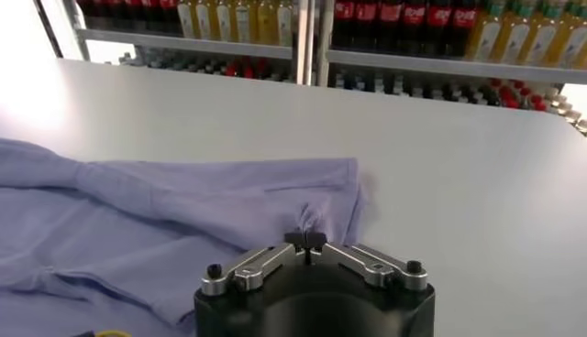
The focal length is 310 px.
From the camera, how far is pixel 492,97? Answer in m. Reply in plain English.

The camera is separated from pixel 492,97 by 1.084 m.

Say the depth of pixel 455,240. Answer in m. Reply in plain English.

From the lens, pixel 455,240 is about 0.271 m away.

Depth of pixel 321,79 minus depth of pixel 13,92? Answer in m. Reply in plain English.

The camera's distance to pixel 321,79 is greater than its distance to pixel 13,92 by 0.562 m.

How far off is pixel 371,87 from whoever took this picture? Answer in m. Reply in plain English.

The depth of pixel 371,87 is 1.141 m.

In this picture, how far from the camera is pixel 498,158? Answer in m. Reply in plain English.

In this image, the depth of pixel 498,158 is roughly 0.375 m.

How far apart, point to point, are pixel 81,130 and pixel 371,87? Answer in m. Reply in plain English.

Going straight from pixel 81,130 to pixel 371,87 covers 0.966 m.

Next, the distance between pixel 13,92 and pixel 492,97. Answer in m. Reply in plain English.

Taking depth into account, pixel 13,92 and pixel 492,97 are 1.315 m apart.

